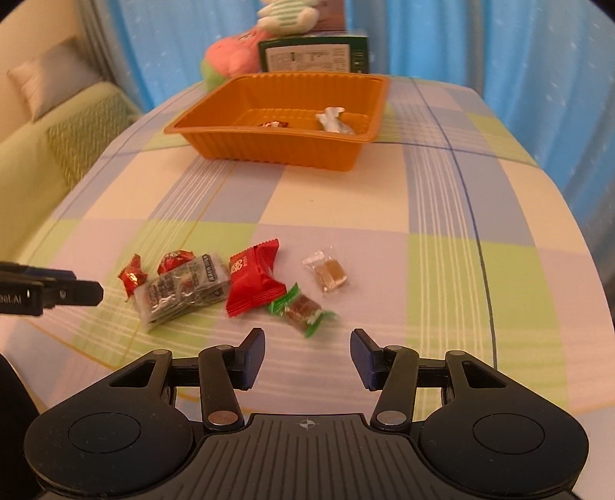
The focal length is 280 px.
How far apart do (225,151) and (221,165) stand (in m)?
0.022

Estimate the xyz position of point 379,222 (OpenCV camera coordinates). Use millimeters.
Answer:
(69, -41, 267)

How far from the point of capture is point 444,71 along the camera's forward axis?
601 mm

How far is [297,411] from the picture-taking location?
0.560ft

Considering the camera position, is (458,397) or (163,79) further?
(163,79)

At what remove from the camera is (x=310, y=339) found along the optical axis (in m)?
0.202

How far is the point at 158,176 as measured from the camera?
1.194 feet

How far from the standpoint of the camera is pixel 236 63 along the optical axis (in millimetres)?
466

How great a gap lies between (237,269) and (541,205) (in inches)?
14.14

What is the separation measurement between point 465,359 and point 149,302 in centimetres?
21.9

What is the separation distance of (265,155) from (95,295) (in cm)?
24.9

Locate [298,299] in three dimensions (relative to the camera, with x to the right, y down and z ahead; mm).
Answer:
(-6, 24, 207)

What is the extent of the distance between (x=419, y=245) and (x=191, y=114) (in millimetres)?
344

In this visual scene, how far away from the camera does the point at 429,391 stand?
0.166 meters

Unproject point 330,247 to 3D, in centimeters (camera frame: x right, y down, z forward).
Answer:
(2.1, -1.6, 25.4)

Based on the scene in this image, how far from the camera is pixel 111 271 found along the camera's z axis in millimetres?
261

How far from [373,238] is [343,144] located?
0.343 feet

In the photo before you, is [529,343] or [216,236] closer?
[529,343]

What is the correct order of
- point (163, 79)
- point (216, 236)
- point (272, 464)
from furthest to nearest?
point (163, 79) > point (216, 236) > point (272, 464)

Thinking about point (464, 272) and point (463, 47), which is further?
point (463, 47)

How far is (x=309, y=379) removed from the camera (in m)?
0.184

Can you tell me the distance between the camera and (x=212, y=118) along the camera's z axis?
1.257 feet

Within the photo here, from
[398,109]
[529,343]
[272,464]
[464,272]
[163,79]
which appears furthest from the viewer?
[163,79]
